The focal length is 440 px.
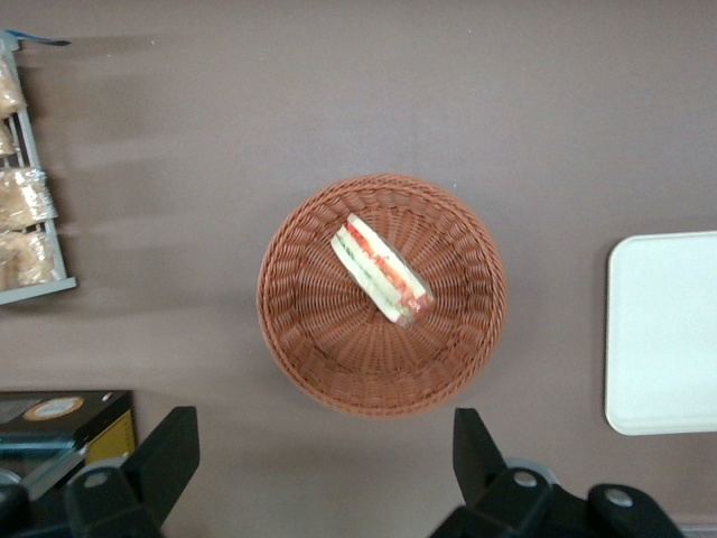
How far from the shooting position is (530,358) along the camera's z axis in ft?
1.89

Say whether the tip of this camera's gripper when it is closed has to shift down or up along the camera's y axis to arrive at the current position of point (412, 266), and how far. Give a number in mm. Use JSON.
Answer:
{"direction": "up", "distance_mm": 63}

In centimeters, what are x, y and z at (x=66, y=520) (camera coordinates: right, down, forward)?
(-6.3, 5.3, 9.3)

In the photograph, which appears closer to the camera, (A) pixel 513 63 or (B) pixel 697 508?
(A) pixel 513 63

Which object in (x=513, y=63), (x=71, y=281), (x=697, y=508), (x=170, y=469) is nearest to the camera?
(x=170, y=469)

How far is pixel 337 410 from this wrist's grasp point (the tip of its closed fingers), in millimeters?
393

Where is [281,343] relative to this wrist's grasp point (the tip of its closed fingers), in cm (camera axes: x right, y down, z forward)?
(-8.6, 3.2, 37.0)

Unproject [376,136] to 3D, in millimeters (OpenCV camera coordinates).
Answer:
(19, -172, 538)

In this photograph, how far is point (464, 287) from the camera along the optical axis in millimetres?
547

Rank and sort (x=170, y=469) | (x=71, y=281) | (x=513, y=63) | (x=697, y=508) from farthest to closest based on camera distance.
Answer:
(x=697, y=508) → (x=71, y=281) → (x=513, y=63) → (x=170, y=469)

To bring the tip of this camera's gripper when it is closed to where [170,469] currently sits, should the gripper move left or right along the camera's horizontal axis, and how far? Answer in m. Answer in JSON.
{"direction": "left", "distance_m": 0.044}

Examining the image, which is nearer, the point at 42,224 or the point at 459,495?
the point at 42,224

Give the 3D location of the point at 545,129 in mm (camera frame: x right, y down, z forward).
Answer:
(225, -179, 531)

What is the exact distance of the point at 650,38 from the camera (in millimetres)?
513

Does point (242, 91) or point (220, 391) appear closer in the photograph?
point (242, 91)

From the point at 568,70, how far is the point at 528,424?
45.6cm

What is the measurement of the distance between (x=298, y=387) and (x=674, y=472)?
1.732 ft

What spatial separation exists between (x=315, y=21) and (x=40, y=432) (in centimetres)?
56.7

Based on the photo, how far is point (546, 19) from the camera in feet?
1.68

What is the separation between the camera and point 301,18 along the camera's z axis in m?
0.52

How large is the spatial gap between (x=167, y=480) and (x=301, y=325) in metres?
0.44

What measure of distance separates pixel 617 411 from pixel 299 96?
0.58 m

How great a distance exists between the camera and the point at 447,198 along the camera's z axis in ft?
1.60

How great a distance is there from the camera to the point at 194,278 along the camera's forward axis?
0.57m

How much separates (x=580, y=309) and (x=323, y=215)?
0.35m

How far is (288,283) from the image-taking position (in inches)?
21.42

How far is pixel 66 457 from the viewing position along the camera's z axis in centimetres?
46.6
